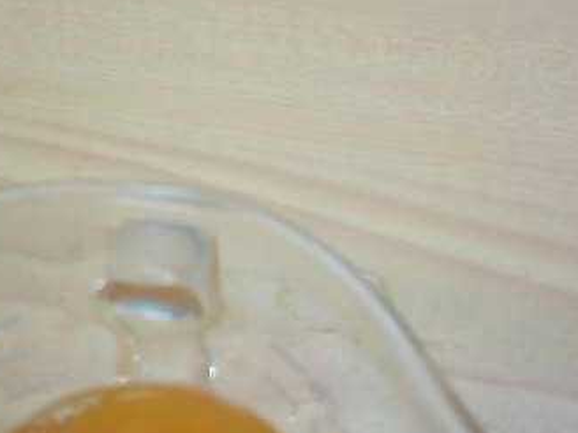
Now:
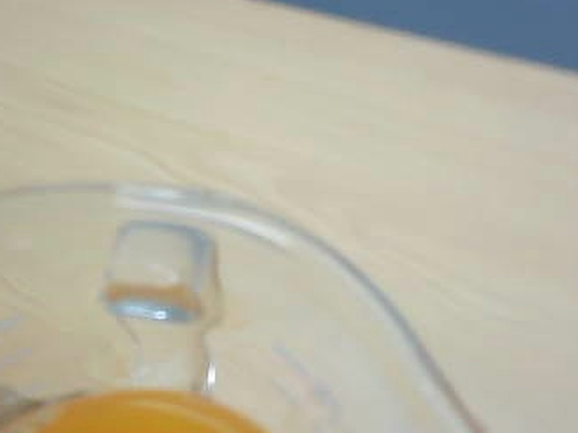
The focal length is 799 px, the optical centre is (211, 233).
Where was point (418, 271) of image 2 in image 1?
out of view
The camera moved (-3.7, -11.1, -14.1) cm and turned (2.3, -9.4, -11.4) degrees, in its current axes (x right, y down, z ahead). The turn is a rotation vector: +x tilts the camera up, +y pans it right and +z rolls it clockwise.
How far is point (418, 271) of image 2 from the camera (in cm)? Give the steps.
In image 1: out of view, so can't triangulate
Depth by eye: about 40.9 cm
